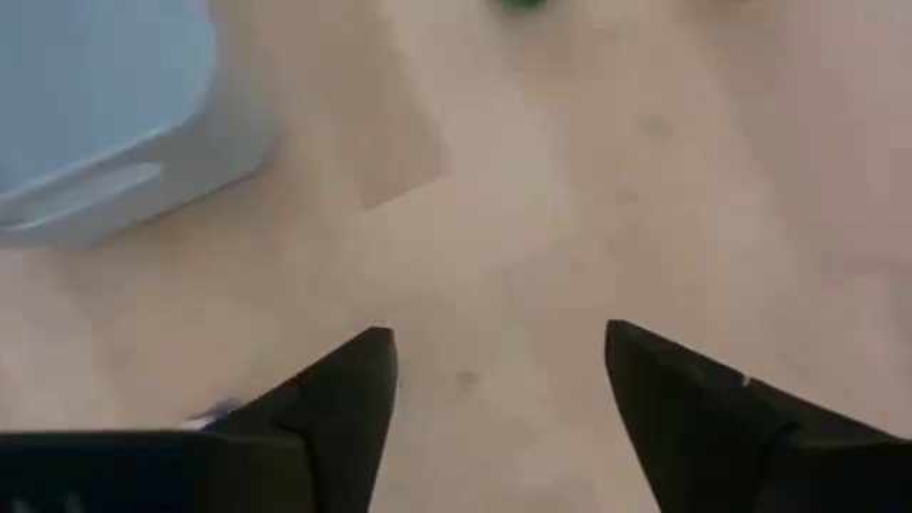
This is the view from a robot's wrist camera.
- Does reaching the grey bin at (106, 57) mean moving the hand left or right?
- Left.
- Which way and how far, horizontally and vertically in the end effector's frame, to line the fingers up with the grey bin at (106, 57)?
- Left by 7 in, up by 3 in.
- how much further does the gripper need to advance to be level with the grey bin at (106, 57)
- 5 in.
